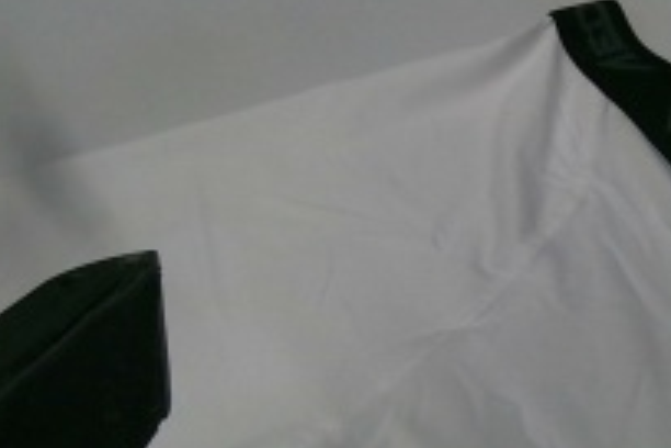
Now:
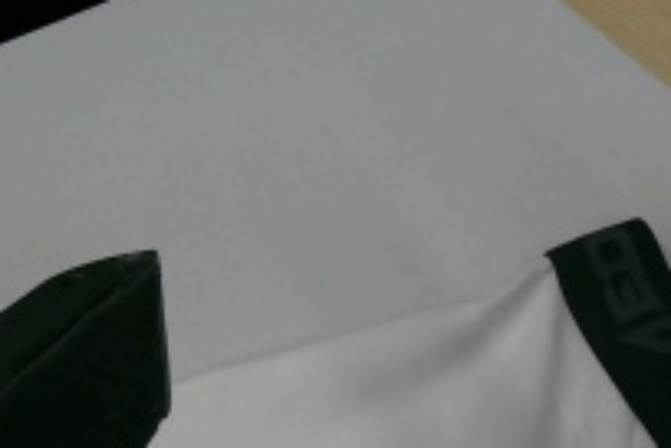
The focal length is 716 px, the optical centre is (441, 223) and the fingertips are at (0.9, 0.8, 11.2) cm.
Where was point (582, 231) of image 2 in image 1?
[570, 3]
